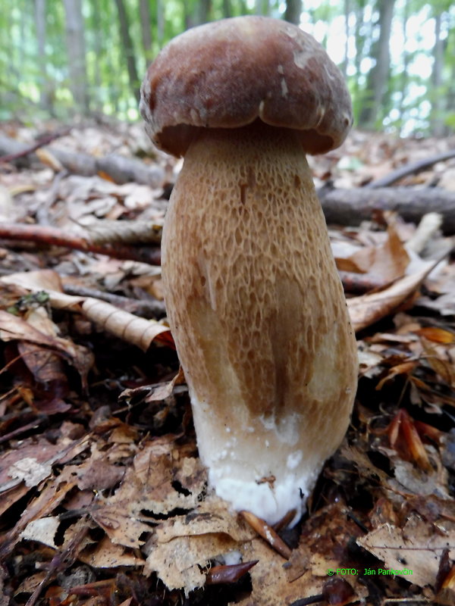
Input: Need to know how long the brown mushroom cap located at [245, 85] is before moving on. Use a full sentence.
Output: In real life, the brown mushroom cap located at [245, 85] is about 2.0 inches long.
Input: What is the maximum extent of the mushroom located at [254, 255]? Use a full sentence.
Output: In the real world, the longest dimension of the mushroom located at [254, 255] is about 5.4 inches.
